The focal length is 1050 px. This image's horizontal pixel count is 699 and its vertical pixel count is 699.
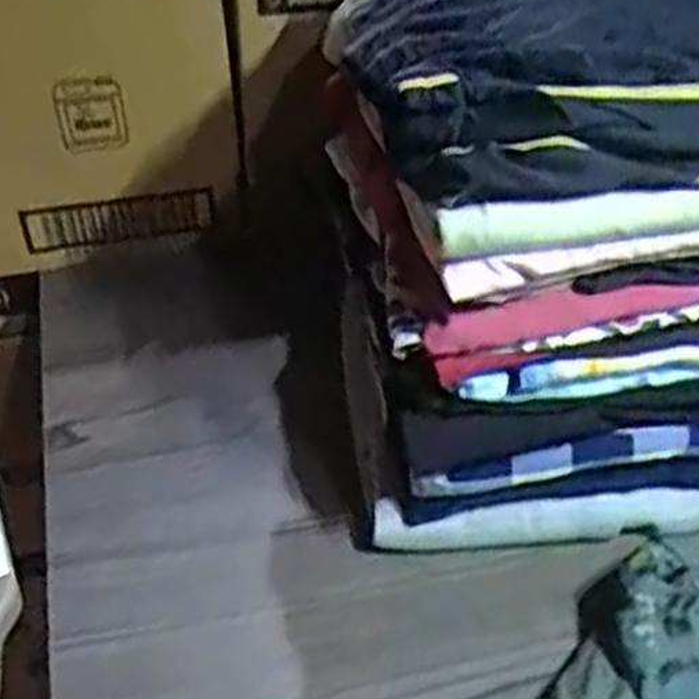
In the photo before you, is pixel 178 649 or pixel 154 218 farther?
pixel 154 218

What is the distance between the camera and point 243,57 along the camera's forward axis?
805mm

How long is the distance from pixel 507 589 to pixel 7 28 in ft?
1.789

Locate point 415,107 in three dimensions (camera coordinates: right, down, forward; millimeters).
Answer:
(33, -121, 519)

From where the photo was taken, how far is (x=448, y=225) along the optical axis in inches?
20.28

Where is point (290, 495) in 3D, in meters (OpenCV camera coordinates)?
(-0.039, 0.098, 0.715)

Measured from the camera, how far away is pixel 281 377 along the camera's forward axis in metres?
0.804

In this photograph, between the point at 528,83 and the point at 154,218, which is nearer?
the point at 528,83

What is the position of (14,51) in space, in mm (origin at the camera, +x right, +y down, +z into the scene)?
(-258, -230, 821)

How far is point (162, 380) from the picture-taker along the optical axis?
2.584 ft

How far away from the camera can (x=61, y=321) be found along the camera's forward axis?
2.755 ft

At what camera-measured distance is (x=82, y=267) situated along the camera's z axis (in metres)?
0.918

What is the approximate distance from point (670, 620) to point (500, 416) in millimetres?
147

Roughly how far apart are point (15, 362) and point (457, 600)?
18.82 inches

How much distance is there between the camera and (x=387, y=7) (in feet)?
2.053

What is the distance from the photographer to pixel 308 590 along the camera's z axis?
661 mm

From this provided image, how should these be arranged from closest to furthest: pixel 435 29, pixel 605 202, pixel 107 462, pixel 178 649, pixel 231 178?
pixel 605 202 → pixel 435 29 → pixel 178 649 → pixel 107 462 → pixel 231 178

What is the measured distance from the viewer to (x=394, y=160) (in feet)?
1.798

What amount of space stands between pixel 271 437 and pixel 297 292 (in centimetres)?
20.5

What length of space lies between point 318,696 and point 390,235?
0.270m

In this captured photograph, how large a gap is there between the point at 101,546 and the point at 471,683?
245mm

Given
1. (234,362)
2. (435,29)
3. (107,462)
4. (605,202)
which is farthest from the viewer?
(234,362)

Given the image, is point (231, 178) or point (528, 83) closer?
point (528, 83)
